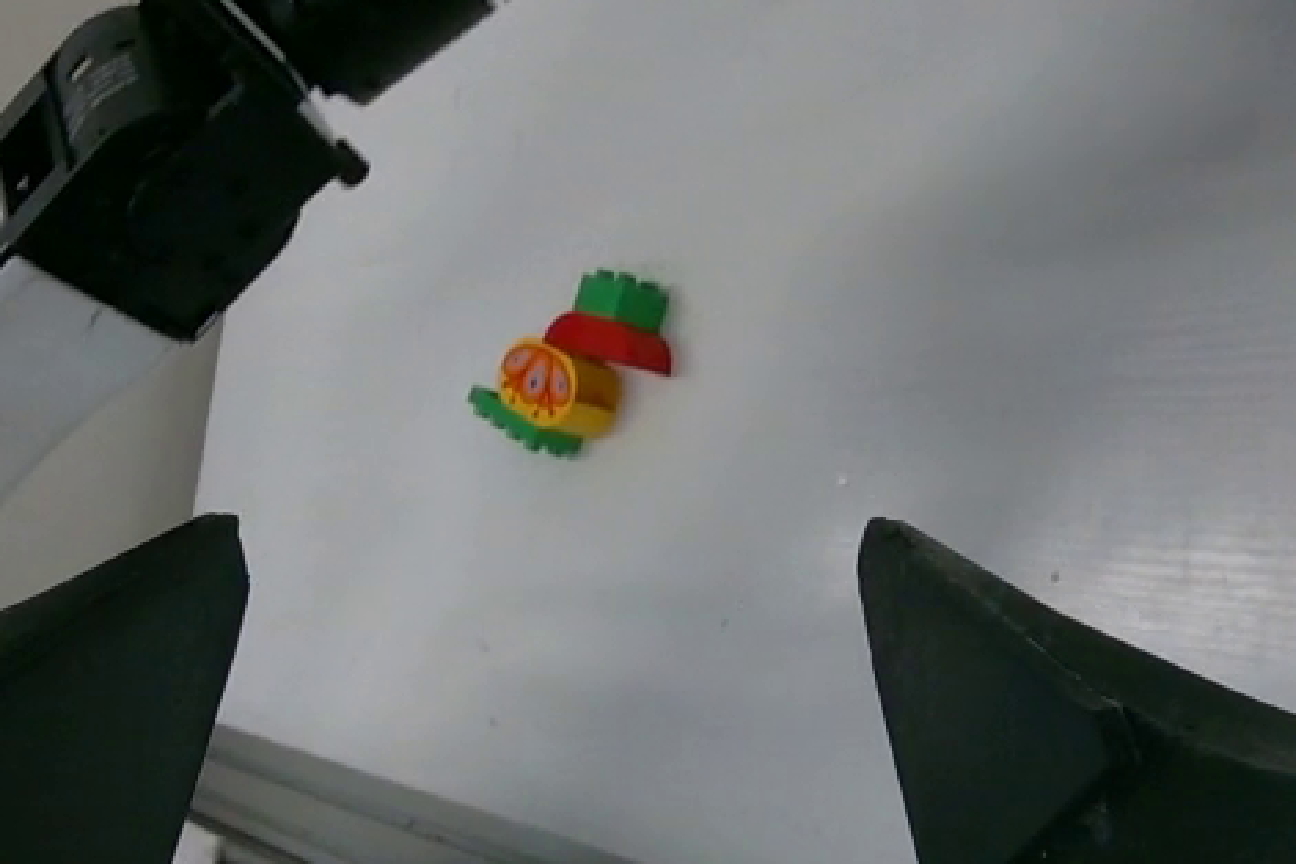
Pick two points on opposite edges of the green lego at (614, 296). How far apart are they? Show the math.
Real size ≈ 4.3 cm
Opposite edges: (579, 286), (664, 311)
Apparent size = sqrt((664 - 579)^2 + (311 - 286)^2) = 89 px
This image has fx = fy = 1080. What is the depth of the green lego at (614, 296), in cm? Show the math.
Distance from the camera = focal length * real size / apparent size = 1080 * 4.3 / 89 = 52.2 cm
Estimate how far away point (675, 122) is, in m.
0.55
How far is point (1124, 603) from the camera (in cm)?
35.4
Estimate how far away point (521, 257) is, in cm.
62.4
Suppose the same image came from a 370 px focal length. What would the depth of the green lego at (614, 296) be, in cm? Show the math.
Distance from the camera = focal length * real size / apparent size = 370 * 4.3 / 89 = 17.9 cm
